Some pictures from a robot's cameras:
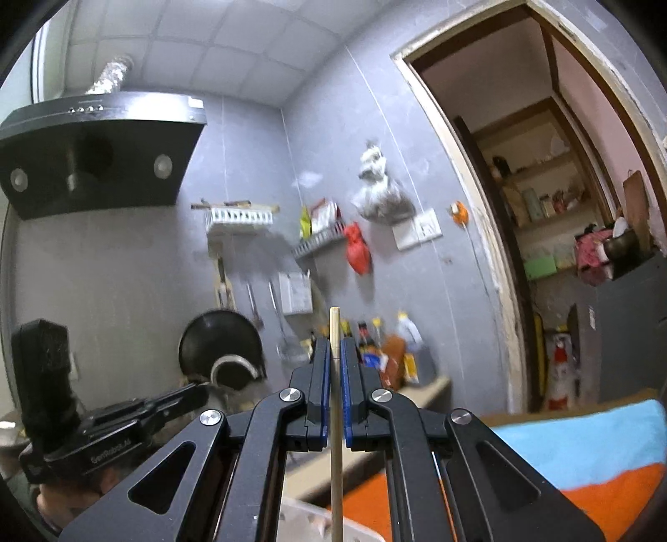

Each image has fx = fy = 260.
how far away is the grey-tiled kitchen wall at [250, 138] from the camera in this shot 1142 mm.
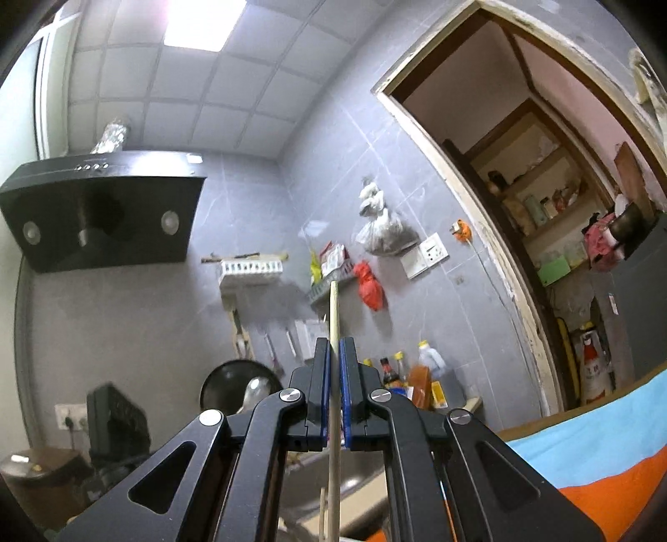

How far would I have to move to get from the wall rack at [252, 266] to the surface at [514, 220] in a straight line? 1819 mm.
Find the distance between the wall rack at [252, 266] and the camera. 937 mm.
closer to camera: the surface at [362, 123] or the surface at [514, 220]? The surface at [362, 123].
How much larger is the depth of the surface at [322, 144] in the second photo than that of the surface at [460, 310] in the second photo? 467 mm.
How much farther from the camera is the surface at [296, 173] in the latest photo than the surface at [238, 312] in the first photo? 474 mm.
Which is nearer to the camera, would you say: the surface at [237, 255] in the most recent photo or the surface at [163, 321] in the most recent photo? The surface at [163, 321] in the most recent photo.
